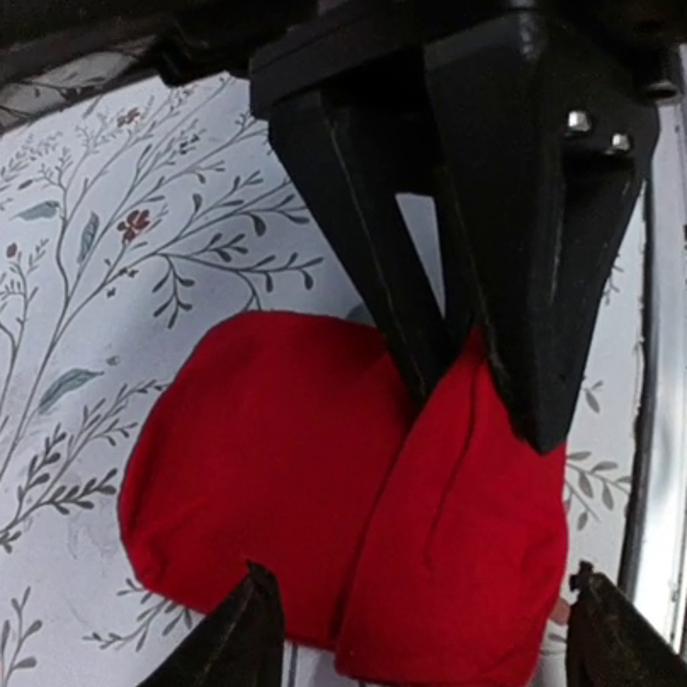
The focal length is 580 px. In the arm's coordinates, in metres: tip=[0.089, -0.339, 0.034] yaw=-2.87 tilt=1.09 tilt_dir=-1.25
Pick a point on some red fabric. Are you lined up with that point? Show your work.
Red fabric: at (410, 533)
Spot straight below the gripper: (423, 601)
Error right in the picture: about -0.001 m
Error up in the picture: about 0.011 m
Picture right, in the arm's axes = (cos(yaw), sin(yaw)) = (cos(-2.87), sin(-2.87)) = (-0.963, -0.268)
Picture up, in the arm's axes = (-sin(yaw), cos(yaw)) = (0.268, -0.963)
Move = error right * picture right + error up * picture up = -0.001 * (-0.963, -0.268) + 0.011 * (0.268, -0.963) = (0.004, -0.010) m
Goal = tip + move = (0.089, -0.339) + (0.004, -0.010) = (0.093, -0.349) m
Distance to move = sqrt(0.004^2 + (-0.010)^2) = 0.011 m
Lined up (within 0.02 m)? 0.011 < 0.02, so yes
